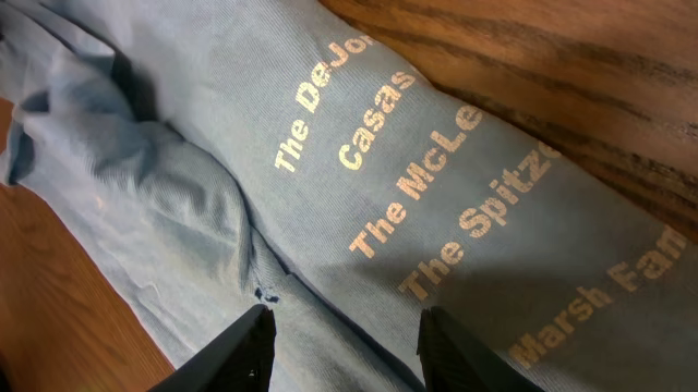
How far from the surface at 26,150 is the surface at 627,110?
=> Approximately 32.9 centimetres.
The surface at 215,321 and the surface at 79,222: distance?
=> Approximately 13.3 centimetres.
Report the depth value at the surface at 627,110.
=> Approximately 8.7 centimetres.
